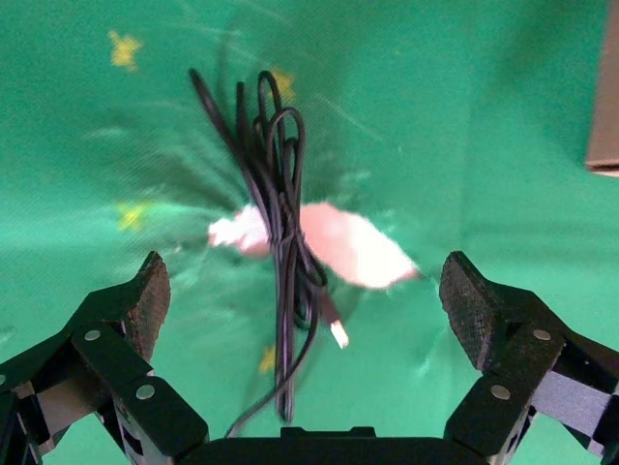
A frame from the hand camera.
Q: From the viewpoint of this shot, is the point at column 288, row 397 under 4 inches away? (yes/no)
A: no
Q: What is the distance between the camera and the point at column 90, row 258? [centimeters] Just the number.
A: 17.4
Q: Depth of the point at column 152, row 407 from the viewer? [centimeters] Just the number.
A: 7.7
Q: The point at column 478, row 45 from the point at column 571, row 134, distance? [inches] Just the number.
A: 2.8
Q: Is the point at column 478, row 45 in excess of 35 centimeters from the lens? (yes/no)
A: no
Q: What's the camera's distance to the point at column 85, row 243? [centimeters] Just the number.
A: 17.3
